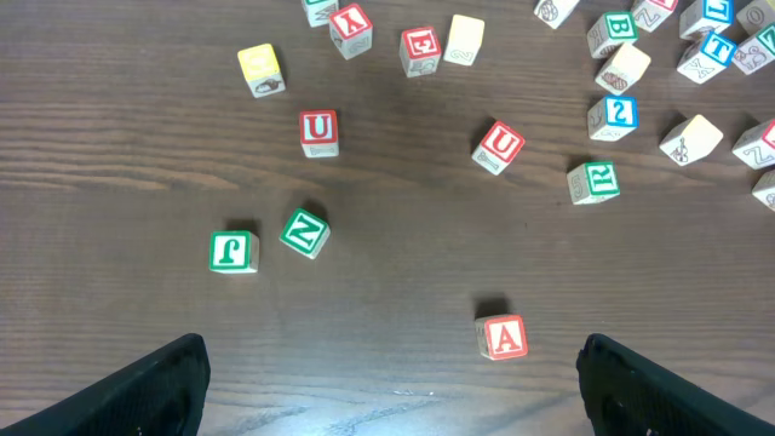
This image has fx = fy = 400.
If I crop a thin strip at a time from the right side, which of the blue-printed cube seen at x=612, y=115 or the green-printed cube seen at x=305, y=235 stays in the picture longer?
the green-printed cube
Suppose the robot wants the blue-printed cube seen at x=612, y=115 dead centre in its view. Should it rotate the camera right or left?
right
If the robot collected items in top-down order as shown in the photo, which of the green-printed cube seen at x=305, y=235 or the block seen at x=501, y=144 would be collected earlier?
the block
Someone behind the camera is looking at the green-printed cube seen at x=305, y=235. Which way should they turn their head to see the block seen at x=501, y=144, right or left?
right
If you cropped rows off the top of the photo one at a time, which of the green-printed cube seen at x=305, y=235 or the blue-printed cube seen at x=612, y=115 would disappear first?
the blue-printed cube
